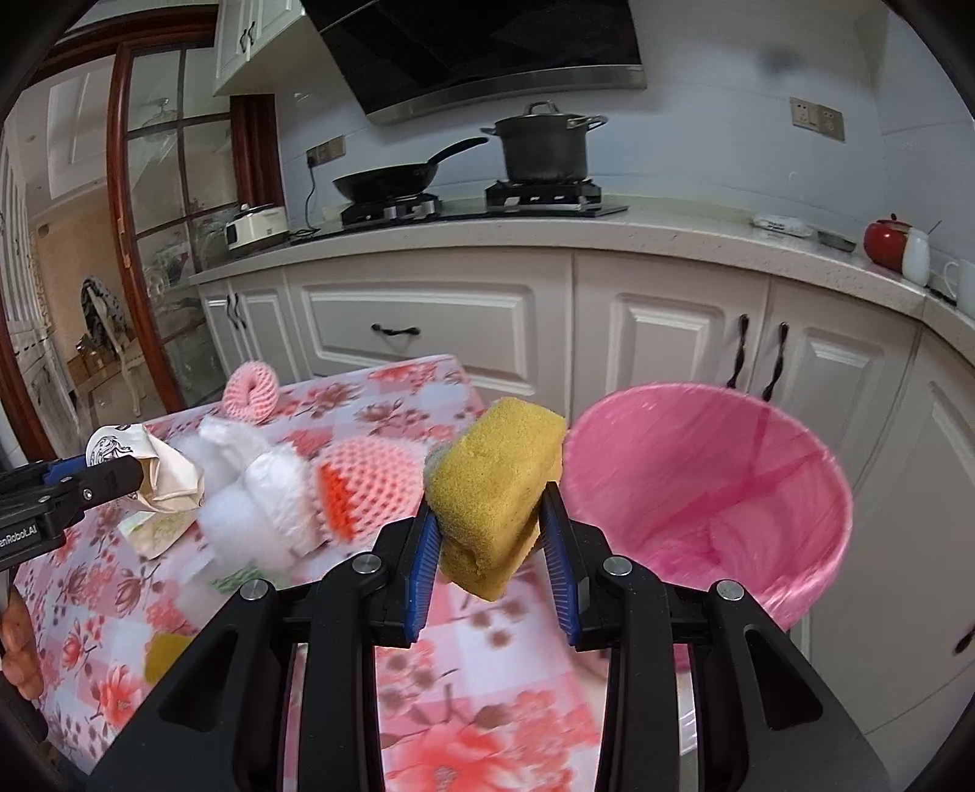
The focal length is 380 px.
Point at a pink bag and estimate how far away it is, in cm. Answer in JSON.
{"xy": [699, 482], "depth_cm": 35.5}
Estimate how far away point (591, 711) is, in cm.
15.9
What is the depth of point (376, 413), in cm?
45.2
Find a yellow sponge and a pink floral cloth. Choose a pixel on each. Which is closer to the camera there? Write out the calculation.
Yellow sponge: pixel (485, 488), depth: about 9.2 cm
Pink floral cloth: pixel (482, 708), depth: about 16.8 cm
Depths: 9.2 < 16.8
Answer: yellow sponge
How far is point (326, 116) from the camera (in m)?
1.11
